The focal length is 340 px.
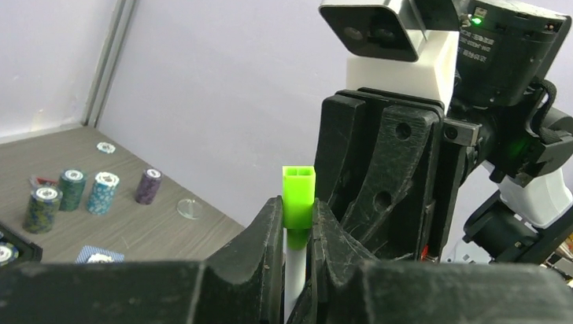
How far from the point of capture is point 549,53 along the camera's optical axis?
202mm

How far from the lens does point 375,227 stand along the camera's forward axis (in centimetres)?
15.2

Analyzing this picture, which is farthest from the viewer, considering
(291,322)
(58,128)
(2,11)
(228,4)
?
(58,128)

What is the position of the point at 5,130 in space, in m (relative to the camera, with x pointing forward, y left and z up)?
(0.688, 0.554, 0.063)

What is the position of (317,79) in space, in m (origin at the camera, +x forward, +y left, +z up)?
(0.708, -0.065, 0.172)

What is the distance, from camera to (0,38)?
0.588 m

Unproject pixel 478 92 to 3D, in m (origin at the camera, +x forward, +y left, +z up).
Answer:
(0.201, -0.116, 0.042)

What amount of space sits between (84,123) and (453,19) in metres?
0.928

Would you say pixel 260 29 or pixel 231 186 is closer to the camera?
pixel 260 29

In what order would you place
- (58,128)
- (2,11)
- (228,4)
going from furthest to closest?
(58,128) → (228,4) → (2,11)

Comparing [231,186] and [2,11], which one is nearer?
[2,11]

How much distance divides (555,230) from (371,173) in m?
0.383

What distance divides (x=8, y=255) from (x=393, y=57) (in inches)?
20.26

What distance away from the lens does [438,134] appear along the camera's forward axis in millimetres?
151

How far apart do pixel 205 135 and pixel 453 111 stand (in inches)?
26.16

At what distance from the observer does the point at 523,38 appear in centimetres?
17.9

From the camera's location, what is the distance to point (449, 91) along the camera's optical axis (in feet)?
0.537

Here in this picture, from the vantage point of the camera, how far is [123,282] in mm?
34

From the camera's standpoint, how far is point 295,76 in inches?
28.34

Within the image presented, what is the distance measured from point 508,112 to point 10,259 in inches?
22.19

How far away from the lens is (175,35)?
769 mm

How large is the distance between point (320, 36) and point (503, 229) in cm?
47.7

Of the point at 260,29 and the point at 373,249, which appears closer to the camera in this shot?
the point at 373,249
